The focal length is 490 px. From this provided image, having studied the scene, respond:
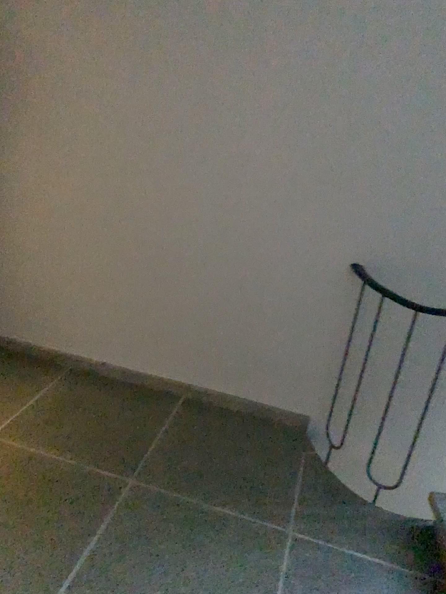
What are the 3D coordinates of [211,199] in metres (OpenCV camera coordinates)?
(-0.05, -0.42, 2.30)

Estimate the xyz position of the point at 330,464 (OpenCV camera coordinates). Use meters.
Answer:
(0.56, 0.91, 2.58)

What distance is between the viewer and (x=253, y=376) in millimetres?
2547

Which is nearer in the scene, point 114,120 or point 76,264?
point 114,120

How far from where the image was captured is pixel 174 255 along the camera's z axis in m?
2.44

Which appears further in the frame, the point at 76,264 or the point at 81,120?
the point at 76,264

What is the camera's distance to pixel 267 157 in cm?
218

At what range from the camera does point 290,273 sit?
2322 mm

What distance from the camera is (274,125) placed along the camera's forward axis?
2.12 metres

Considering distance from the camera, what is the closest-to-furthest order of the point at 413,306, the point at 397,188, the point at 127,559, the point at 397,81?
the point at 127,559
the point at 397,81
the point at 397,188
the point at 413,306

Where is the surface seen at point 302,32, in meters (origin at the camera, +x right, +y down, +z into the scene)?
(0.32, -1.04, 1.98)

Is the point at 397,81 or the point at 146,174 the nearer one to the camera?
the point at 397,81

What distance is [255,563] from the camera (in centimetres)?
178

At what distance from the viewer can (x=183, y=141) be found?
224 centimetres

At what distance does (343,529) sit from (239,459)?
535 millimetres

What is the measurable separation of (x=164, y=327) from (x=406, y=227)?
4.19 ft

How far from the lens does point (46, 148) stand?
7.98 feet

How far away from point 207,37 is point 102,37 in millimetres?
488

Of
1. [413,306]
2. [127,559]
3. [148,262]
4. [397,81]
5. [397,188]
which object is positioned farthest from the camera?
[148,262]

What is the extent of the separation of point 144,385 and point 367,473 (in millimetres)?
1259

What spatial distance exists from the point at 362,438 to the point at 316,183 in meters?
1.30

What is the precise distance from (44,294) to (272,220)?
1.33 meters

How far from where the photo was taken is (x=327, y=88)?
2.02 meters
